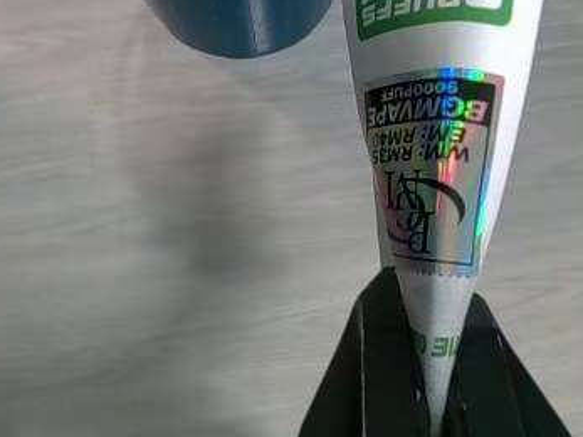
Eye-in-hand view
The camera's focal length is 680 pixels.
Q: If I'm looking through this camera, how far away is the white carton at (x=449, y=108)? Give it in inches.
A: 2.7 inches
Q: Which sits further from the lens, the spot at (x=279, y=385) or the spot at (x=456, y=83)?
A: The spot at (x=279, y=385)
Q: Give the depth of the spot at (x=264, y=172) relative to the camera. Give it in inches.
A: 29.8 inches
